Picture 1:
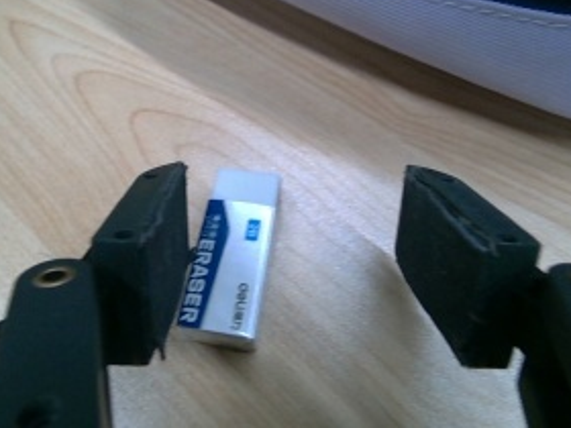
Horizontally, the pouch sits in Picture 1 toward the right.
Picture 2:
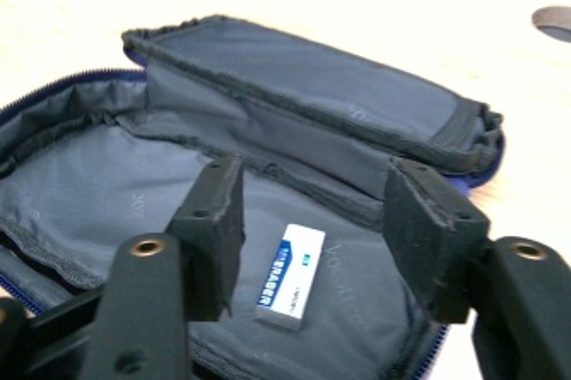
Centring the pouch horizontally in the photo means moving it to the right.
